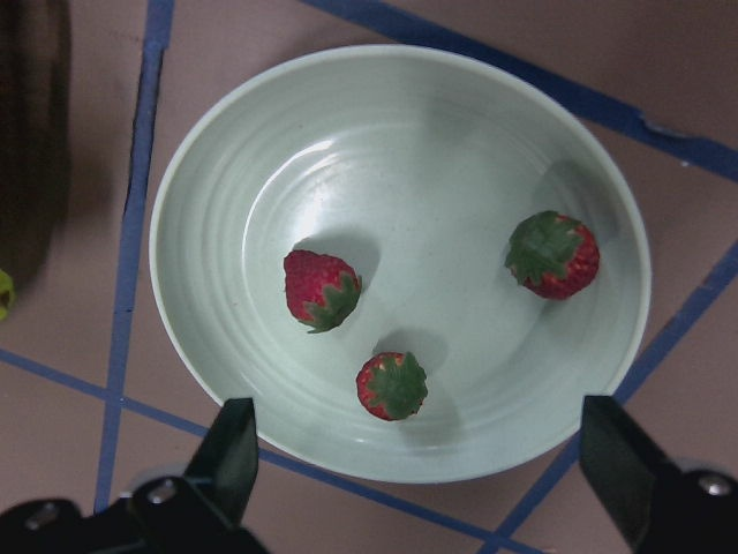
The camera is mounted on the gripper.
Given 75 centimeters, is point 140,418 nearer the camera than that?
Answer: yes
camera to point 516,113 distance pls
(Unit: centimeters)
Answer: 17.6 centimeters
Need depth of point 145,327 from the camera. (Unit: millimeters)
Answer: 274 millimeters
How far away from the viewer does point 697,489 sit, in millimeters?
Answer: 97 millimeters
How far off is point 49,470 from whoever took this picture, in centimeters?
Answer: 35.2 centimeters
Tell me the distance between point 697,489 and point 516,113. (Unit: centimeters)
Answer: 12.2 centimeters
